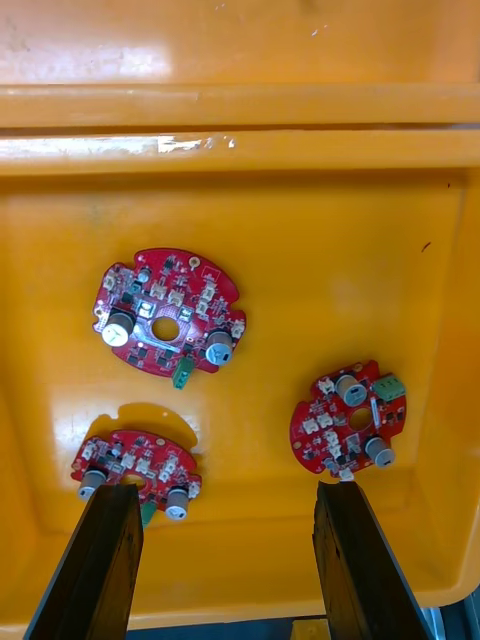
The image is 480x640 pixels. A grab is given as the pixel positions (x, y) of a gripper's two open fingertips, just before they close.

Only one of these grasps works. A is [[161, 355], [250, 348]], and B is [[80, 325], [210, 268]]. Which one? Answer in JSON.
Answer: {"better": "A", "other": "finger_hits_object"}

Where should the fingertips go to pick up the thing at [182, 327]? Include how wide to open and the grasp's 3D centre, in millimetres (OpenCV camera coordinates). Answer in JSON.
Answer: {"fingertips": [[201, 384], [259, 272]], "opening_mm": 85, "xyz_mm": [-1, 14, 253]}

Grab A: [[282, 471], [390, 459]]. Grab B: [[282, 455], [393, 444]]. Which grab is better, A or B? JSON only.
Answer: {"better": "B", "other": "slips"}

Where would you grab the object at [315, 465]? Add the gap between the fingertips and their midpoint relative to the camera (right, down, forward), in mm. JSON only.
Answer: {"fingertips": [[281, 413], [392, 438]], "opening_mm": 90, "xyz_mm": [79, 85, 286]}

